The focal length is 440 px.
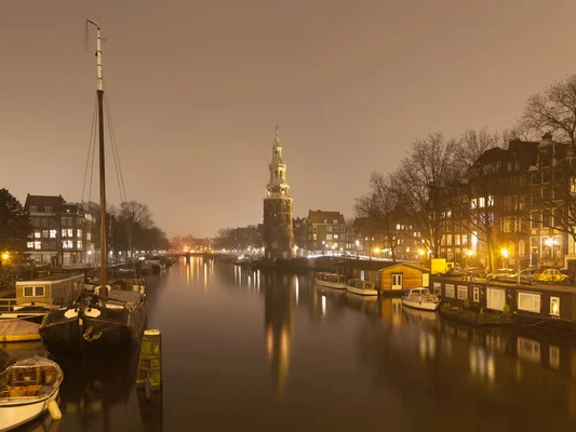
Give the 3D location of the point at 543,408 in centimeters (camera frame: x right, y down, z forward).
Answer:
(1109, 839, 1956)

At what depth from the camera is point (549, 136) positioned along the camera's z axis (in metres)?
60.2

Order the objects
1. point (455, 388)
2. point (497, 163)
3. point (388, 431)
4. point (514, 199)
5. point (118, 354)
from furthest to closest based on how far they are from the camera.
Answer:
point (497, 163)
point (514, 199)
point (118, 354)
point (455, 388)
point (388, 431)

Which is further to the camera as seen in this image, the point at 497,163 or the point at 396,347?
the point at 497,163

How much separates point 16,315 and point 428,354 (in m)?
29.7

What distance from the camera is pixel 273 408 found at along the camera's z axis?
19.8 metres

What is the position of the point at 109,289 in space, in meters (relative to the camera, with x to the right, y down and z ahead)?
(-17.54, 7.29, 43.12)

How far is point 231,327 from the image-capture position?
1530 inches

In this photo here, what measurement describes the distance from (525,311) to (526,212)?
59.6 feet

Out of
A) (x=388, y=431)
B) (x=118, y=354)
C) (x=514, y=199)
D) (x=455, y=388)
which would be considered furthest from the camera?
(x=514, y=199)

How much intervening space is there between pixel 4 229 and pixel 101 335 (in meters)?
47.7

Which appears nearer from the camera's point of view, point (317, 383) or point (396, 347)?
point (317, 383)

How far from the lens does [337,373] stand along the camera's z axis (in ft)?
82.7

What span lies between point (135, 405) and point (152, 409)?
106 cm

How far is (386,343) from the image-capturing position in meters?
32.0

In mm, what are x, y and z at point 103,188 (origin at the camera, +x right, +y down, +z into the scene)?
(-13499, -2007, 32006)

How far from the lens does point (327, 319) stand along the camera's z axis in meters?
42.8

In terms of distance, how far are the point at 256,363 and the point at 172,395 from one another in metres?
7.23

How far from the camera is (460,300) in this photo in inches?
1698

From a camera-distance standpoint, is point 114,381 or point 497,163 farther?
point 497,163

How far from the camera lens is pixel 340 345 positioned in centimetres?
3214

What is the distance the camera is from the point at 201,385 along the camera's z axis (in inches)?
899

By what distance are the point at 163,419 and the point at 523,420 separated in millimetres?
14778
